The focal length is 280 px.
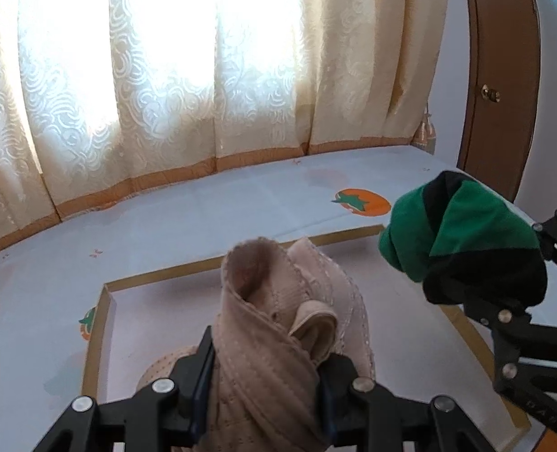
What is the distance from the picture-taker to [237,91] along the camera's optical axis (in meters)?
0.415

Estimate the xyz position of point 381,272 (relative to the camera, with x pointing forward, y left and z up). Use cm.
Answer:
(27.0, -10.7, -4.6)

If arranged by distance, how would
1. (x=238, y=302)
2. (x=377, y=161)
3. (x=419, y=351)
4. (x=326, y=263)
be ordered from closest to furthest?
(x=238, y=302) < (x=326, y=263) < (x=419, y=351) < (x=377, y=161)

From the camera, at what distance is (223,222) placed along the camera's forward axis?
1.179 feet

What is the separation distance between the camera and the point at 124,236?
34.7 cm

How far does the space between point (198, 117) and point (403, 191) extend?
0.357 meters

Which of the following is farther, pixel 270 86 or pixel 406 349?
pixel 270 86

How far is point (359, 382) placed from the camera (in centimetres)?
7.2

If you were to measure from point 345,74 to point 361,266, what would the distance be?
376mm

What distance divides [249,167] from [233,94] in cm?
14.4

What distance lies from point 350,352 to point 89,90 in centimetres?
45.9

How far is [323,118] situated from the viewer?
1.676 feet

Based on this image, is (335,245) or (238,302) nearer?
(238,302)

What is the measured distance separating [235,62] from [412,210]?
14.72 inches

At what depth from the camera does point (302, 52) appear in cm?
43.2

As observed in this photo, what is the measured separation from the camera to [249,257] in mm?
105

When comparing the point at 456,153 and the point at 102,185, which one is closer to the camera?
the point at 102,185

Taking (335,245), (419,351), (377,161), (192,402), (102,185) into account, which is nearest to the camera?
(192,402)

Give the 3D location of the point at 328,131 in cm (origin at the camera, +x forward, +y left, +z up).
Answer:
(53.4, -10.2, 19.4)

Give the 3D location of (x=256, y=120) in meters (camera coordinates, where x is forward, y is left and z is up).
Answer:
(0.466, 0.036, 0.189)

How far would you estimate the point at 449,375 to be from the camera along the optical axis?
0.168 m

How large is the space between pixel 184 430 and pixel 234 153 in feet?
1.564

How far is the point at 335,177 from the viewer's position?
18.07 inches
